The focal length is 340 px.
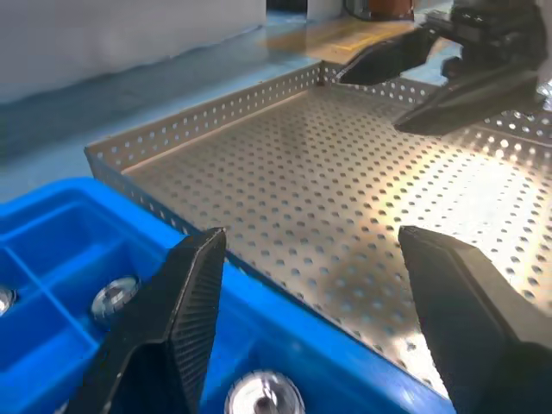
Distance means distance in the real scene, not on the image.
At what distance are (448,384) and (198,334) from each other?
5.7 centimetres

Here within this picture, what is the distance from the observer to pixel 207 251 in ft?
0.28

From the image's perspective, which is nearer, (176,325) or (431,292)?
(176,325)

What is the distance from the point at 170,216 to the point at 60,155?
223 millimetres

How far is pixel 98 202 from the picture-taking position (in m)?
0.22

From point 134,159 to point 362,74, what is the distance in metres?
0.26

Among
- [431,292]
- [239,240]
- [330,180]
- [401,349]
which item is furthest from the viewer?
[330,180]

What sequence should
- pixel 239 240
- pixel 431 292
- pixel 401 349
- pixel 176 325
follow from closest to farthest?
pixel 176 325 < pixel 431 292 < pixel 401 349 < pixel 239 240

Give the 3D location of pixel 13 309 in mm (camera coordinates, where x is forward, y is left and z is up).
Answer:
(176, 139, -53)

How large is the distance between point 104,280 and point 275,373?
0.12 meters

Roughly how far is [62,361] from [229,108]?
342 millimetres

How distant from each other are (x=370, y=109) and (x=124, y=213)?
1.247 ft

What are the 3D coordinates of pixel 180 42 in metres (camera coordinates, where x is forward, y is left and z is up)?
(0.693, 0.198, 0.346)

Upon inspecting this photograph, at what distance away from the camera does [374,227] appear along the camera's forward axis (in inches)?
11.05

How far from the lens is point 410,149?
1.257 ft

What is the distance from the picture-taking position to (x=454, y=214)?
0.29 metres

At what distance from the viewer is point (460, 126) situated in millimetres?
185

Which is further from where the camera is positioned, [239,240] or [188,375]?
[239,240]

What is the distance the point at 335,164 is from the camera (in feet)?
1.19

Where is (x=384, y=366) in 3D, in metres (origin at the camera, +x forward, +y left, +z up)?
(0.131, -0.042, -0.062)

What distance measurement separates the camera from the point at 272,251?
26.0cm

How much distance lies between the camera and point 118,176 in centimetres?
29.1

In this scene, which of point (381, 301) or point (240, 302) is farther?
point (381, 301)
